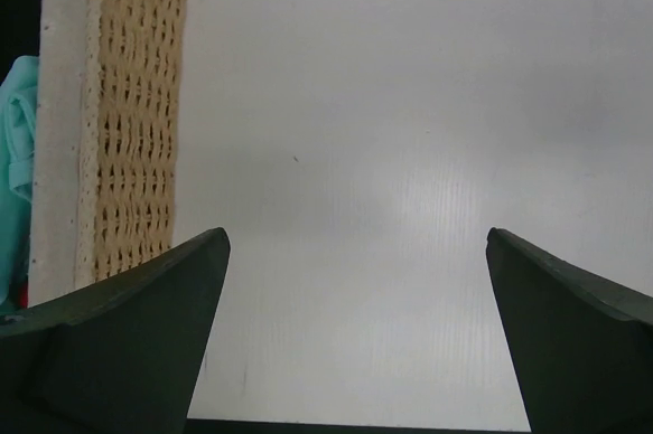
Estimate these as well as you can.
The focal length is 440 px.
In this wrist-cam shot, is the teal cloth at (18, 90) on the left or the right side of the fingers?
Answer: left
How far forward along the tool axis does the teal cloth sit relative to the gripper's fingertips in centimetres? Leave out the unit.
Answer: 12.7
